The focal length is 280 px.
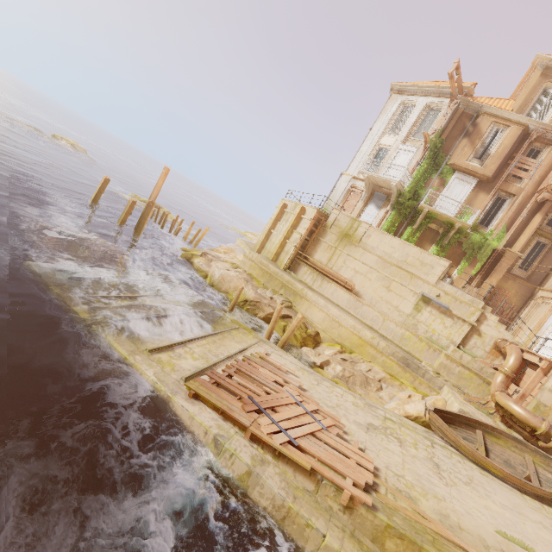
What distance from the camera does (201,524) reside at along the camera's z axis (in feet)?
18.9

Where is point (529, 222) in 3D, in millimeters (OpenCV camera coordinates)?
(17541, -3676, 19125)

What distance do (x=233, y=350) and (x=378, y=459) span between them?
615cm

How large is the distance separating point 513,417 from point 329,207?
63.8ft

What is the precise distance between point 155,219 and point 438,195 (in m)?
23.9

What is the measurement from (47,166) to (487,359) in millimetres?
40065

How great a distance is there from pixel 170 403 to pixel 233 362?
10.9 ft

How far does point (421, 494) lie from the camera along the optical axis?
7172 millimetres

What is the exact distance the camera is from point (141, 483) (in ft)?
19.2

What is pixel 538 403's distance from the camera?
431 inches

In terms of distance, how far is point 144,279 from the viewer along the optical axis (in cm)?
1385

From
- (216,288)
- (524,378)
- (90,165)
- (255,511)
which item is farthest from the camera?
(90,165)

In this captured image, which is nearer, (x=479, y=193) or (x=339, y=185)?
(x=479, y=193)

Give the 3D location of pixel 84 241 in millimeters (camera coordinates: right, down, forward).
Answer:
(-10340, -1891, 14938)

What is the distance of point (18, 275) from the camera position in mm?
9875

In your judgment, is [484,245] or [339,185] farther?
[339,185]

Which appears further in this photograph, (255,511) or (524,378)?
(524,378)

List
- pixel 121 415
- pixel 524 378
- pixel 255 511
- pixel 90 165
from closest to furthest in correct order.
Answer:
pixel 255 511
pixel 121 415
pixel 524 378
pixel 90 165

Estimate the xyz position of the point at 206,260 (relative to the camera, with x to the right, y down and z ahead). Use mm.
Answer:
(-5008, -1089, 19906)

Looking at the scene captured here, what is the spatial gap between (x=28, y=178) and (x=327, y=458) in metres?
27.7

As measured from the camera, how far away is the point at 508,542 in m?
6.64

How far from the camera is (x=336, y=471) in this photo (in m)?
6.68

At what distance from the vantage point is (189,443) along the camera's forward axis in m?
6.91
